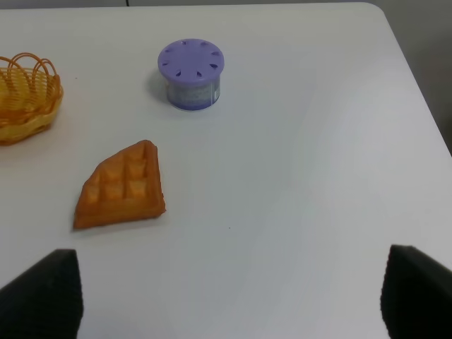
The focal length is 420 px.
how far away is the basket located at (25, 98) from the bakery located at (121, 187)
roughly 19cm
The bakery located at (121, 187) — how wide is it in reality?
7cm wide.
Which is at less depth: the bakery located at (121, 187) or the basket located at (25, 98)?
The bakery is nearer.
